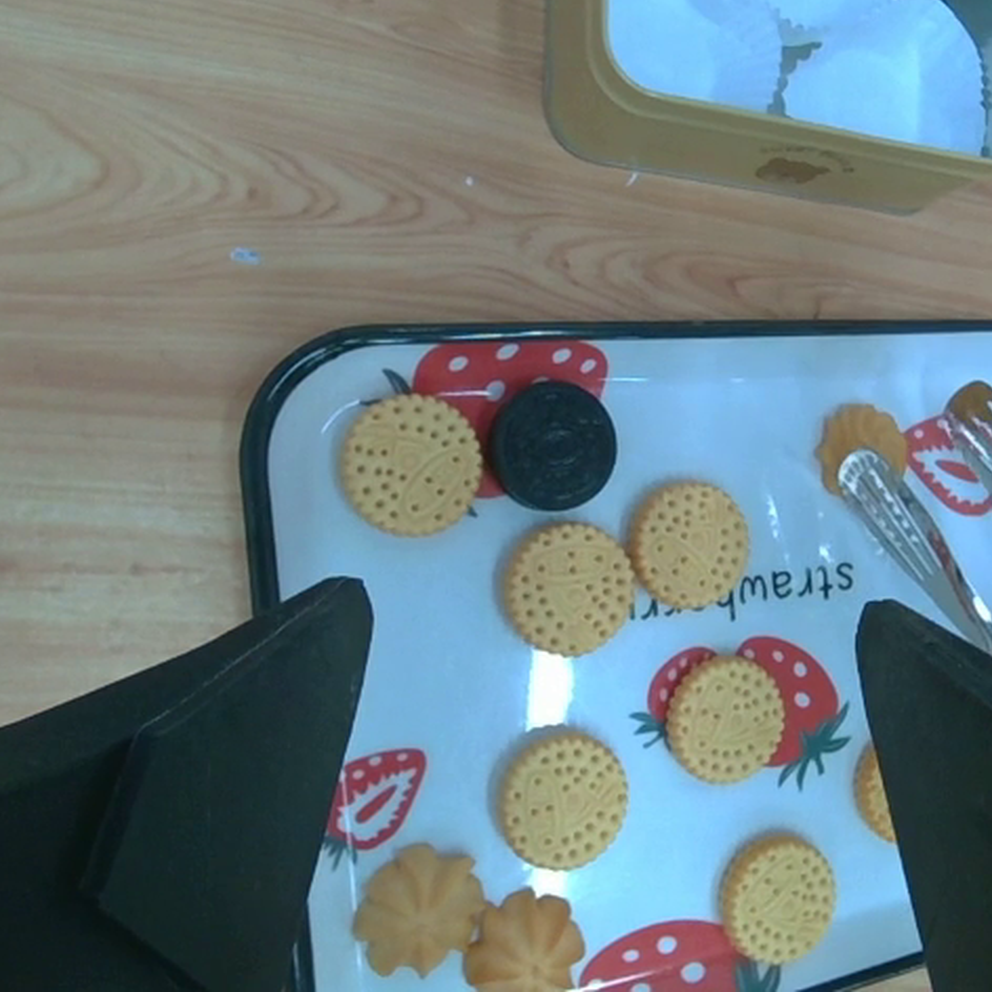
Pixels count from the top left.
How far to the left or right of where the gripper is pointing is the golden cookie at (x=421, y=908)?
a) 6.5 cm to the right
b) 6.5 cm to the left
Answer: b
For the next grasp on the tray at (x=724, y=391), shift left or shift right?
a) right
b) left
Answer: a
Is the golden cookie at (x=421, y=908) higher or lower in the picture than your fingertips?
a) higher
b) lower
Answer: b
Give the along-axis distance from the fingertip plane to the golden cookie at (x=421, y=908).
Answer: 0.7 cm
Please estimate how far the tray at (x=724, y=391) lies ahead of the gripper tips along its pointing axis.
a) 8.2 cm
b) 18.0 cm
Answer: b
